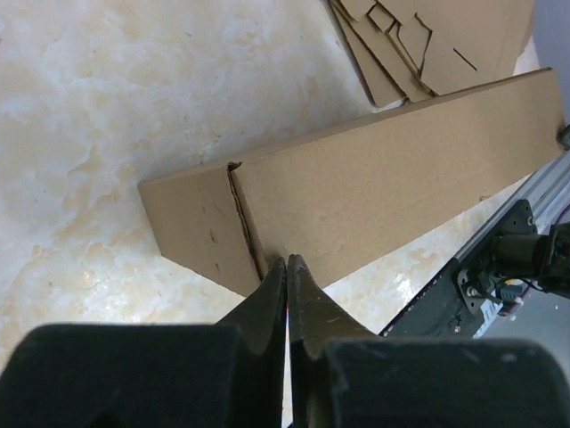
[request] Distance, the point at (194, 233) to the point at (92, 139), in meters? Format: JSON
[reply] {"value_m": 0.134}
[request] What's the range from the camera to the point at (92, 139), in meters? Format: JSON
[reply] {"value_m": 0.281}
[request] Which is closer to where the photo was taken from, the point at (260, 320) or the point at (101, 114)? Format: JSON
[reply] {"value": "point at (260, 320)"}
